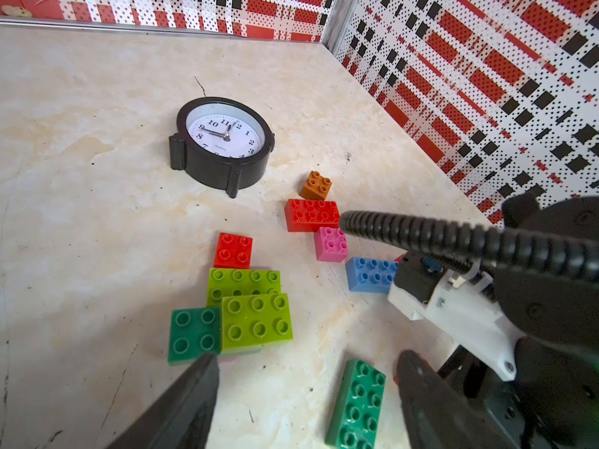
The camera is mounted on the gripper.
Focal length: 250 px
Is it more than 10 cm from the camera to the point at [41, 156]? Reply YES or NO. YES.
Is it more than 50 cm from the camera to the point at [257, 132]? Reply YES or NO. NO.
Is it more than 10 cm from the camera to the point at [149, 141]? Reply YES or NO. YES.
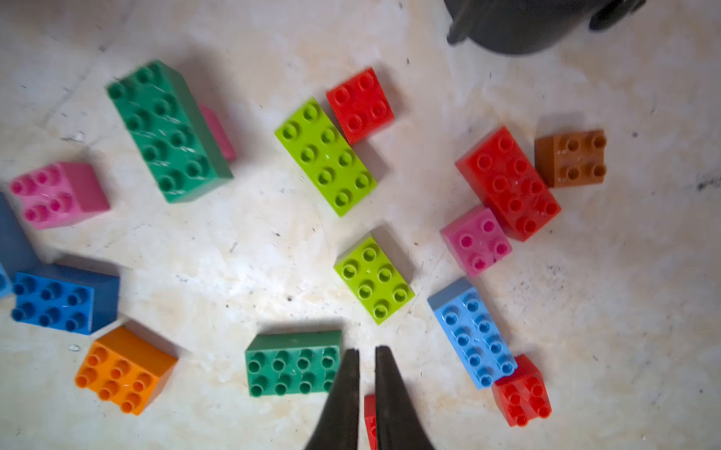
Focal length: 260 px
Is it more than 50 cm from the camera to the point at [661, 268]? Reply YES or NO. NO.
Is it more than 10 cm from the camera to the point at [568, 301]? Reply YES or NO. YES.
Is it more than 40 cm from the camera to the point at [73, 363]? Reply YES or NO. NO.
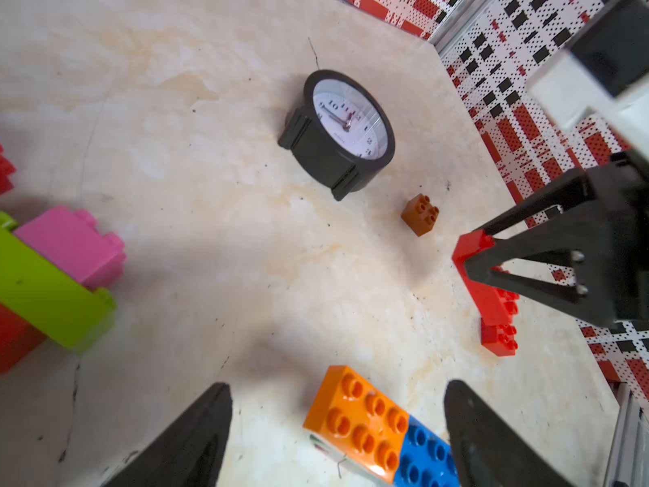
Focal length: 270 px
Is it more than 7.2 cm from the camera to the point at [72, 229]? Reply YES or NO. YES.
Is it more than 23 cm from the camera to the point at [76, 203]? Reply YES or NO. NO.
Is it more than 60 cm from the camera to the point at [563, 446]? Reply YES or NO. NO.
